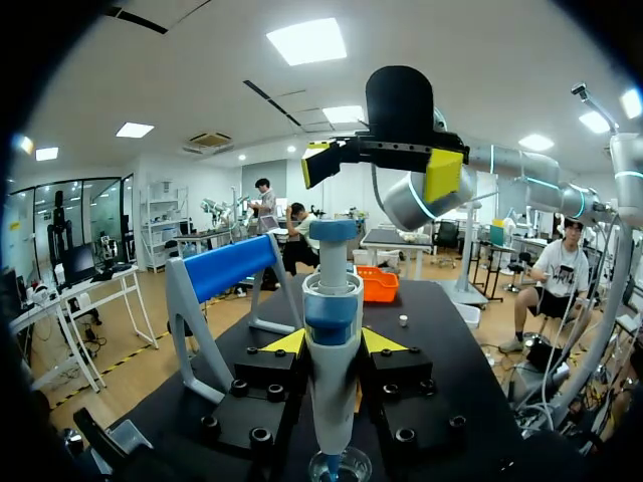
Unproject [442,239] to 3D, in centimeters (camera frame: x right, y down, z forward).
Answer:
(214.6, -23.5, 375.6)

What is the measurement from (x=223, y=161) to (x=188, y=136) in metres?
2.13

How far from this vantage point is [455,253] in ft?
16.18

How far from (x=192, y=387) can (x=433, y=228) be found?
5.29 meters

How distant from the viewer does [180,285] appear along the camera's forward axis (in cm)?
22.6

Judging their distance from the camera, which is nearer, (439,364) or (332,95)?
(439,364)

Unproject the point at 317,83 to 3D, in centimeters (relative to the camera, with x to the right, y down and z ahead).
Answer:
(-16.9, -200.7, 196.3)

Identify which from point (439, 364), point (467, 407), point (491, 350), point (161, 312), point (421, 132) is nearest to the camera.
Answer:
point (421, 132)

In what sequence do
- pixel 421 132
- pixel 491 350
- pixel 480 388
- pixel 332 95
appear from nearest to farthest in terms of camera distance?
pixel 421 132 < pixel 480 388 < pixel 491 350 < pixel 332 95

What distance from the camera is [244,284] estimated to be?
2.77 meters

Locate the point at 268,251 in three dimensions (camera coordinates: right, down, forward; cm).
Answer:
(-14.6, 0.0, 47.6)

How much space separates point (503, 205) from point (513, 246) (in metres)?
2.48

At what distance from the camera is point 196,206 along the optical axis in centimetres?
457.1

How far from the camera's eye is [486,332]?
156.9cm

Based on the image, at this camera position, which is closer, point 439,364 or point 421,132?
point 421,132

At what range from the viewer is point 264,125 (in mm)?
3159

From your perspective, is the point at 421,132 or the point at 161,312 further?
the point at 161,312

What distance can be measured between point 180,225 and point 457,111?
6031 mm

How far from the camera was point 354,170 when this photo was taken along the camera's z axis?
5.22m

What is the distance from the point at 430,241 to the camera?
2103 mm

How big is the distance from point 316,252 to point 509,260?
3875 mm

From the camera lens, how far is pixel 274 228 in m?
2.98

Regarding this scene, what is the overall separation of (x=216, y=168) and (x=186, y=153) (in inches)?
56.47
